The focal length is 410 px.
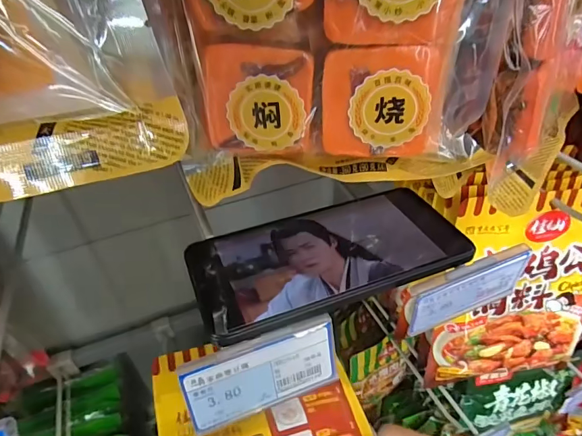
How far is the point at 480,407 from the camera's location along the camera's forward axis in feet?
2.216

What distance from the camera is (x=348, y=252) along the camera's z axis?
24.4cm

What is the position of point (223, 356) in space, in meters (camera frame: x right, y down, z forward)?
(-0.032, 0.067, 0.196)

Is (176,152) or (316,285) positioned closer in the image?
(176,152)

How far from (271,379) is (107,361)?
0.553 metres

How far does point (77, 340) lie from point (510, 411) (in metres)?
0.704

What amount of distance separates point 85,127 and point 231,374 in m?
0.135

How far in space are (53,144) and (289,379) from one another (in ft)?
0.529

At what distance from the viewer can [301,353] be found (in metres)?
0.212

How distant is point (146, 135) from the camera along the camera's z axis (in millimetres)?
123

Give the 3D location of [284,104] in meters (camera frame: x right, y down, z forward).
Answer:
(-0.003, -0.056, 0.203)

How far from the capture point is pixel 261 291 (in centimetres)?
22.1

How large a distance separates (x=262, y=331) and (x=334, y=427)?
0.192 m

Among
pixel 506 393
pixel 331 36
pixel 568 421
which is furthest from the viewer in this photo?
pixel 568 421

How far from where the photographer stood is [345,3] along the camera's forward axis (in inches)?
6.86

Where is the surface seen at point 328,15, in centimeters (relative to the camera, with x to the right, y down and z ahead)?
(1.6, -8.9, 17.9)

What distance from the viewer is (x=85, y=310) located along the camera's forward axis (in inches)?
24.05

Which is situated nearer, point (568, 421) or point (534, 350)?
point (534, 350)

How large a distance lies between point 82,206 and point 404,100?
0.469 metres

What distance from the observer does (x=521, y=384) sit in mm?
663

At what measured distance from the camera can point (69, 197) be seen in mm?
509

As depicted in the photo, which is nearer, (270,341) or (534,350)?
(270,341)

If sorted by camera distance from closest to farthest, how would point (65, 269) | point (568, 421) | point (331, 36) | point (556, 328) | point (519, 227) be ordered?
point (331, 36)
point (519, 227)
point (556, 328)
point (65, 269)
point (568, 421)
